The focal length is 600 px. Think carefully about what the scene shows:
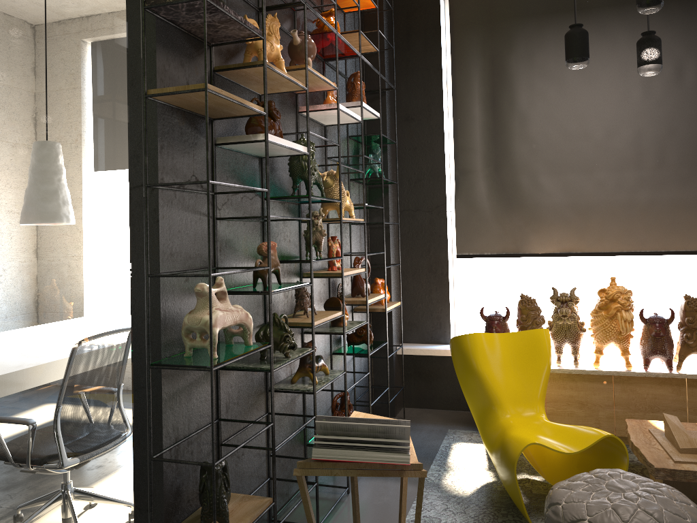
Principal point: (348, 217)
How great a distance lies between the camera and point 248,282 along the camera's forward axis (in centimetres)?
301

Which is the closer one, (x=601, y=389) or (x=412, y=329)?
(x=601, y=389)

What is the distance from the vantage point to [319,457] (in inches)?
94.5

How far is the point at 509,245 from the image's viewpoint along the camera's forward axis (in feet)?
16.6

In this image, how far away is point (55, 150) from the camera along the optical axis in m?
1.93

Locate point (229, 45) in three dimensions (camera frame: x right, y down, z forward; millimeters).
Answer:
(-574, -830, 2908)

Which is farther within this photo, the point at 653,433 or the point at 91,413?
the point at 653,433

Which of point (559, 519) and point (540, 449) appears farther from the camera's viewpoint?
point (540, 449)

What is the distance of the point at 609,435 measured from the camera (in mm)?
3169

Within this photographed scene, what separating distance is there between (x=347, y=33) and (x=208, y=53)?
1629 millimetres

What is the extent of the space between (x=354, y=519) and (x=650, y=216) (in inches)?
130

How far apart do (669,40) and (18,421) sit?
4.96m

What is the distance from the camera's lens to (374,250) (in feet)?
16.7

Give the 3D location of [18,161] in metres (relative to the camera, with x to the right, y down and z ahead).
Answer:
(-0.98, -0.17, 1.79)

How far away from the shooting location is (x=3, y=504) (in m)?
1.70

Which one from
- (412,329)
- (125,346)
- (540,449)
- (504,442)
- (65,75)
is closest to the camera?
(65,75)

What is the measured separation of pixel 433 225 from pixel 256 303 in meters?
2.50

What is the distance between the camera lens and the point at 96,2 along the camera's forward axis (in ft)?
6.99

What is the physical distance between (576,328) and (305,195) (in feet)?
7.75

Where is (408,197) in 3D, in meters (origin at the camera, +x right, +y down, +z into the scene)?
(0.53, -0.18, 5.31)

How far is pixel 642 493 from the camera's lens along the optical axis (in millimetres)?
2570

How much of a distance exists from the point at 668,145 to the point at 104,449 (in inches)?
175

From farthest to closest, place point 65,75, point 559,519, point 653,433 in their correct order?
point 653,433
point 559,519
point 65,75
